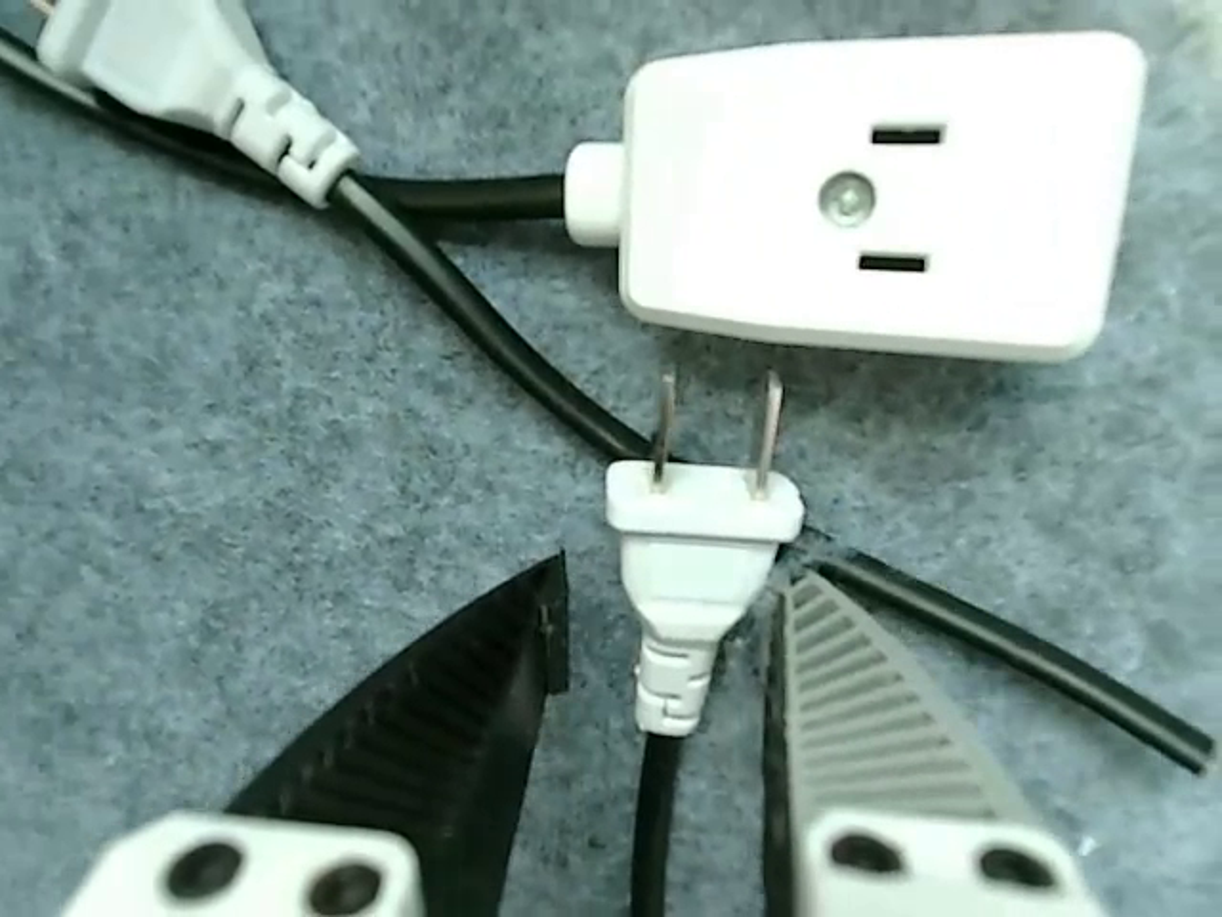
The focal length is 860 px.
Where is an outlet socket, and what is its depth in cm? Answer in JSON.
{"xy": [869, 191], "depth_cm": 10.6}
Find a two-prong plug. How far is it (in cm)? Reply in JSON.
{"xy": [701, 526], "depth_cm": 12.4}
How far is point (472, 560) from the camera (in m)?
0.151
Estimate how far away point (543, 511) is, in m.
0.146
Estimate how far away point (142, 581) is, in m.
0.162
